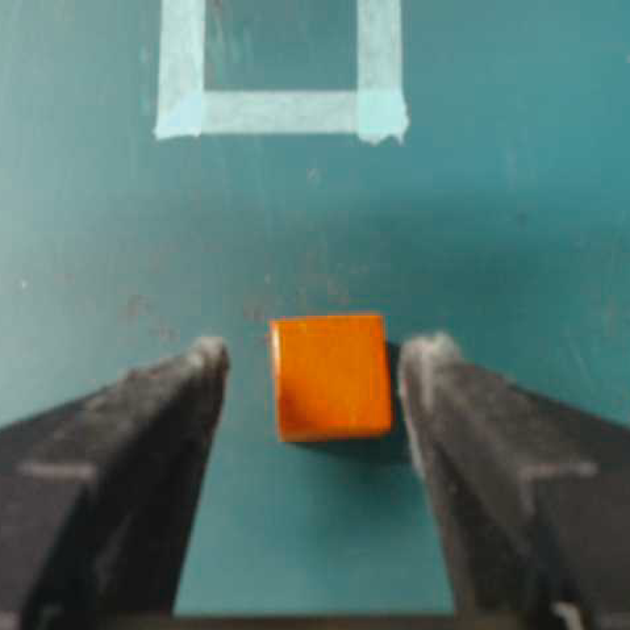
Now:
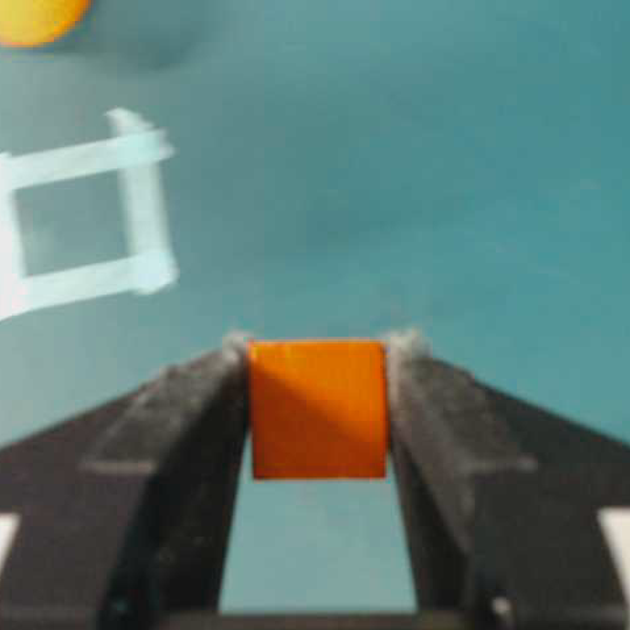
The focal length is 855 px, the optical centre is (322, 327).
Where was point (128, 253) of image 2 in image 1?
[349, 85]
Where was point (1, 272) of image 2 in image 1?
[176, 79]
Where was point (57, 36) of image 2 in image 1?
out of view
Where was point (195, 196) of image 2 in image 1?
[452, 29]
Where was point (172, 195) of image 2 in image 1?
[423, 22]
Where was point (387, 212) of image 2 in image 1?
out of view
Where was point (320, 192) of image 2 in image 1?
[622, 54]
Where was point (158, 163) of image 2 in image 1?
out of view
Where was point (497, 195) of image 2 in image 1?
out of view
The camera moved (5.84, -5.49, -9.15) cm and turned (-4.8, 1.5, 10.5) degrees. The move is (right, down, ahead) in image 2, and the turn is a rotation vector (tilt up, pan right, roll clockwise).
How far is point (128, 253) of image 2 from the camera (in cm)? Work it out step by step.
Match in image 1: (349, 85)
Lens distortion: small
Without the rotation = (349, 85) rotated by (4.8, -1.5, -10.5) degrees = (275, 7)
Shift in y = 7 - 253 = -246 px
Pixels from centre = 7 - 327 = -320 px
Depth = (focal length × move down - pixels from centre × move ahead) / shift = (855 × (-5.49) - (-320) × (-9.15)) / (-246) = (-4693.95 - 2928) / (-246) = -7621.95 / (-246) = 31.0 cm
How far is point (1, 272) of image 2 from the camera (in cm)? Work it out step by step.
Match in image 1: (176, 79)
Lens distortion: small
Without the rotation = (176, 79) rotated by (4.8, -1.5, -10.5) degrees = (98, 32)
Shift in y = 32 - 272 = -240 px
Pixels from centre = 32 - 327 = -295 px
Depth = (focal length × move down - pixels from centre × move ahead) / shift = (855 × (-5.49) - (-295) × (-9.15)) / (-240) = (-4693.95 - 2699.25) / (-240) = -7393.2 / (-240) = 30.8 cm
